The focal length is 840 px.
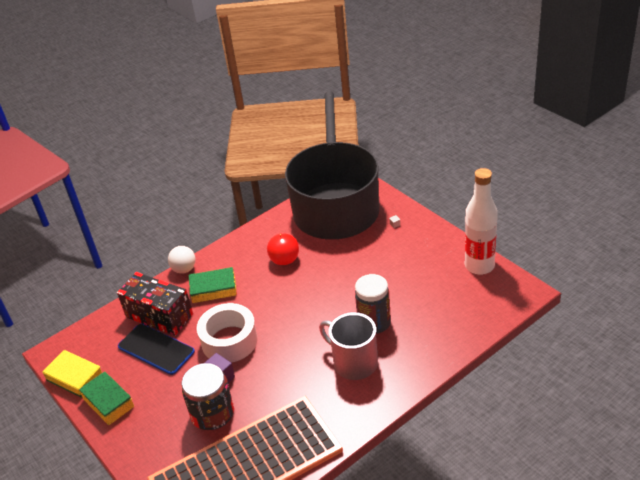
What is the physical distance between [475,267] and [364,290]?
270 mm

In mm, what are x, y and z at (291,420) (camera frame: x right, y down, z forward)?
(-49, 310, 1450)

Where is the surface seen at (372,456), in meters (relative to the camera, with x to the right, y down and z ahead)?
(0.151, 0.621, 2.422)

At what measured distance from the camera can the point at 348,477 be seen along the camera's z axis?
237.8cm

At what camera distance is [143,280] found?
166.4 cm

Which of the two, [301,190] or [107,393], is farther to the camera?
[301,190]

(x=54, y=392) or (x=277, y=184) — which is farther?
(x=277, y=184)

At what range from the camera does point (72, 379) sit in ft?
5.088

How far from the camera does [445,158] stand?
343.7cm

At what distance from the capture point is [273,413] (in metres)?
1.464

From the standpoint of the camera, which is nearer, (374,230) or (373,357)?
(373,357)

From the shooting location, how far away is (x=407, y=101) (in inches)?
148.72

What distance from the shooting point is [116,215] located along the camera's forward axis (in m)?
3.369

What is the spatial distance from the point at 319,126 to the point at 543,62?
117.0 centimetres

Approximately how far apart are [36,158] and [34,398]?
2.672 ft

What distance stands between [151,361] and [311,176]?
0.578m

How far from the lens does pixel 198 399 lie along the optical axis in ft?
4.624
